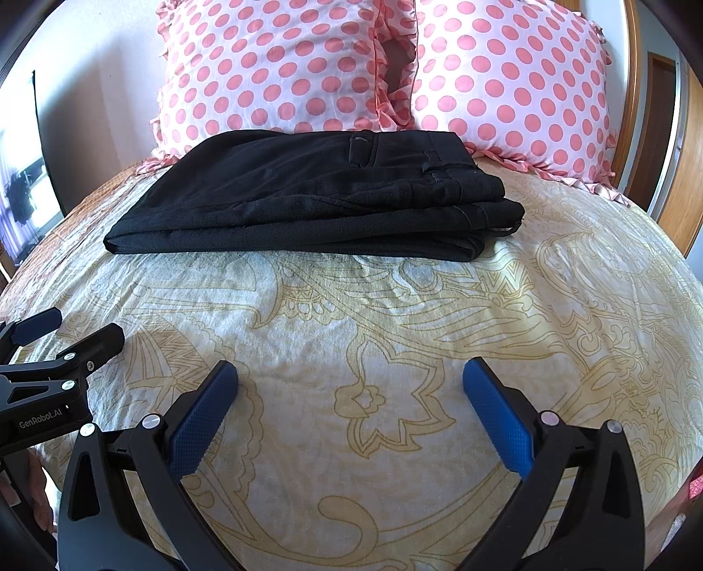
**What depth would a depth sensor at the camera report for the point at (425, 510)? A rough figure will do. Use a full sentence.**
From the lens, the point at (425, 510) is about 7 centimeters away.

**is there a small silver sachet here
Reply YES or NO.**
NO

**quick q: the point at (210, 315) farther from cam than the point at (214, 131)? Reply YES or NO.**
NO

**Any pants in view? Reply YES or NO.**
YES

